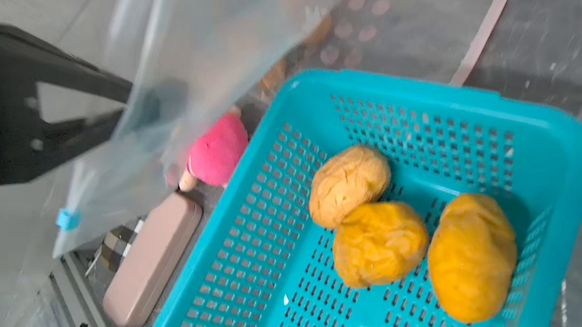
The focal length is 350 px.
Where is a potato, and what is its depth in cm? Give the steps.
Location: (473, 248)
Endpoints: (455, 318), (488, 197)
Size in the image = √((488 − 455)² + (318 − 197)²) = 125 px
Real size ≈ 8.5 cm
Distance = focal length × real size / size in the image = 350 × 8.5 / 125 = 23.8 cm
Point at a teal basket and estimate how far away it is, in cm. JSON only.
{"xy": [262, 299], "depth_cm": 35.9}
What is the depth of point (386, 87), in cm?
28.5
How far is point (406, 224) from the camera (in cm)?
28.7
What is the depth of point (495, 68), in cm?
36.5
